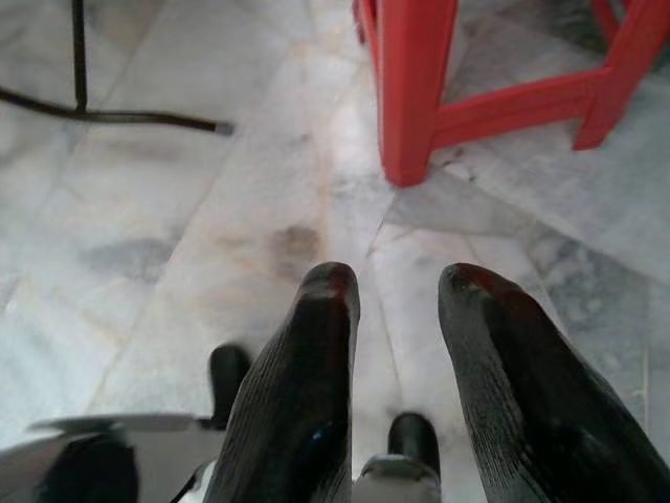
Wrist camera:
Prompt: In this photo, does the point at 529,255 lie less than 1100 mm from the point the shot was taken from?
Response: Yes.

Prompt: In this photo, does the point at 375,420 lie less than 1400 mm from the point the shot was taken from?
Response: Yes.

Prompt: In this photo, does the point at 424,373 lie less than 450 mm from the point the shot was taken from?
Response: No.

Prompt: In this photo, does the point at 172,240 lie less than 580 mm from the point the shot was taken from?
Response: No.

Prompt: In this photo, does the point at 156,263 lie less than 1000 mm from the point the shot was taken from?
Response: Yes.

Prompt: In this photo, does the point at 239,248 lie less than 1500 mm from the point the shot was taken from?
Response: Yes.

